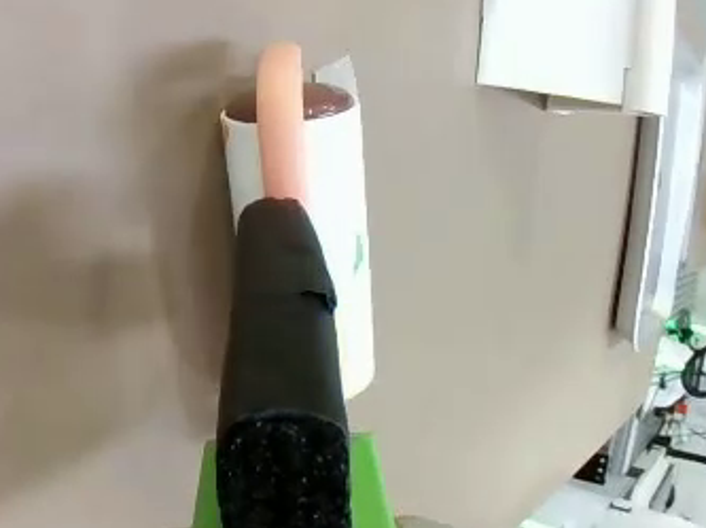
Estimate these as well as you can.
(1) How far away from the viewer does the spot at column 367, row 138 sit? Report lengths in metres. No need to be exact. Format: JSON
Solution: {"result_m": 0.32}
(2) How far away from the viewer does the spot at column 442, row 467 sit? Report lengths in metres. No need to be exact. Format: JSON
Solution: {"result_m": 0.46}
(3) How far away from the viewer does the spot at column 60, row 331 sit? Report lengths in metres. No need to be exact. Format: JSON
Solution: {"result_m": 0.21}
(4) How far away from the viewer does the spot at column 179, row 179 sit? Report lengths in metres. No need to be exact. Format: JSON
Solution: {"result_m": 0.24}
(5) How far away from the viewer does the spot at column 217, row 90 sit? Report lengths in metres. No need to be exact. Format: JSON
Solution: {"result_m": 0.24}
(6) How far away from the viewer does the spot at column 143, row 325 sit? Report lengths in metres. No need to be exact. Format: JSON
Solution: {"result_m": 0.23}
